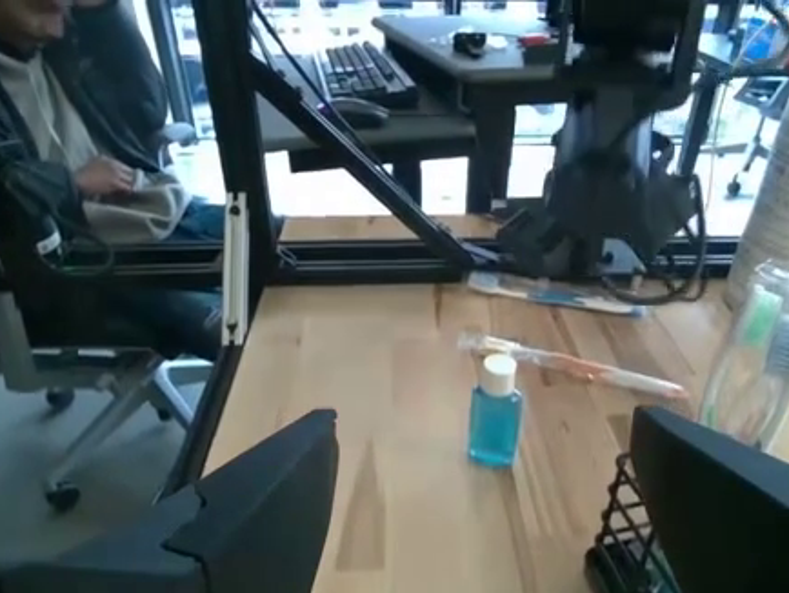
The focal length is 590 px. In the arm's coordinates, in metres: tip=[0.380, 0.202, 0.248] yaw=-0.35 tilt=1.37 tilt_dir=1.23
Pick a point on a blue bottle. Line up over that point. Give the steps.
Blue bottle: pixel (495, 417)
Going straight down, the gripper lands: below the picture
Gap right in the picture ≈ 0.021 m
Gap up in the picture ≈ 0.231 m
Picture right, in the arm's axes = (cos(yaw), sin(yaw)) = (cos(-0.35), sin(-0.35)) = (0.939, -0.343)
Picture up, in the arm's axes = (-sin(yaw), cos(yaw)) = (0.343, 0.939)
Move = gap right × picture right + gap up × picture up = 0.021 × (0.939, -0.343) + 0.231 × (0.343, 0.939) = (0.099, 0.210) m
Target = tip + move = (0.380, 0.202) + (0.099, 0.210) = (0.479, 0.412) m
Length of the move = √(0.099² + 0.210²) = 0.232 m
Lined up before moving (within 0.02 m)? 0.232 ≥ 0.02, so no
